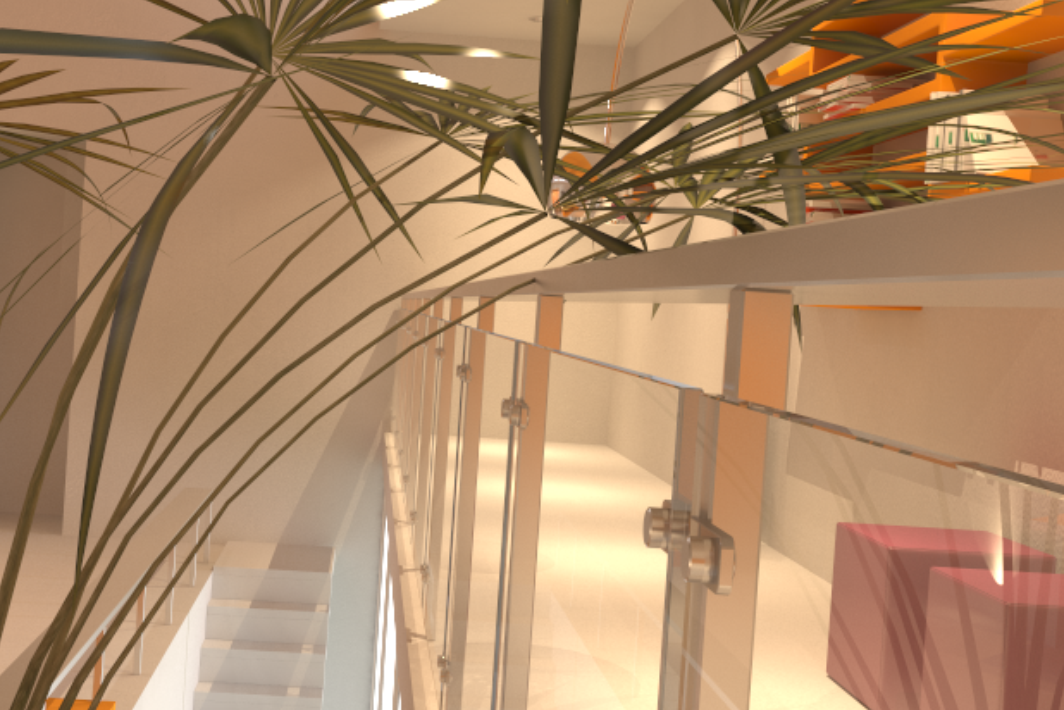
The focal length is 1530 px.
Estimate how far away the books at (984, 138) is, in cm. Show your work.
Edges: (944, 169), (1038, 162)
True span ≈ 22.6 cm
Span in pixels = √((1038 - 944)² + (169 - 162)²) = 94 px
Distance = focal length · true span / span in pixels = 1530 · 22.6 / 94 = 367.9 cm
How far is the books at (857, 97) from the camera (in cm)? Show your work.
Edges: (826, 92), (883, 97)
True span ≈ 17.4 cm
Span in pixels = √((883 - 826)² + (97 - 92)²) = 57 px
Distance = focal length · true span / span in pixels = 1530 · 17.4 / 57 = 467.1 cm
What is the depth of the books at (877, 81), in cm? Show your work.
Edges: (819, 87), (922, 81)
True span ≈ 31.2 cm
Span in pixels = √((922 - 819)² + (87 - 81)²) = 103 px
Distance = focal length · true span / span in pixels = 1530 · 31.2 / 103 = 463.5 cm
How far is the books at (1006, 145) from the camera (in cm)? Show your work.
Edges: (957, 155), (1063, 143)
True span ≈ 26.1 cm
Span in pixels = √((1063 - 957)² + (155 - 143)²) = 107 px
Distance = focal length · true span / span in pixels = 1530 · 26.1 / 107 = 373.2 cm
